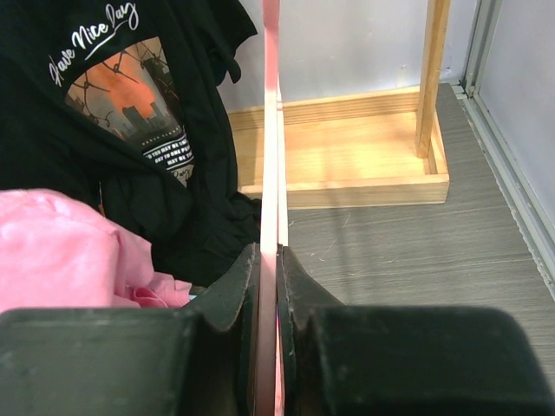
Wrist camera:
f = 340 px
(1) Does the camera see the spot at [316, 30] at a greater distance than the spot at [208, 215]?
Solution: Yes
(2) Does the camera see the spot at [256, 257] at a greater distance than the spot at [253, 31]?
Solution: No
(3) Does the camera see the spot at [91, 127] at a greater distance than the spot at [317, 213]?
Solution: No
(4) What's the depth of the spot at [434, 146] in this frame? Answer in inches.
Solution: 21.0 inches
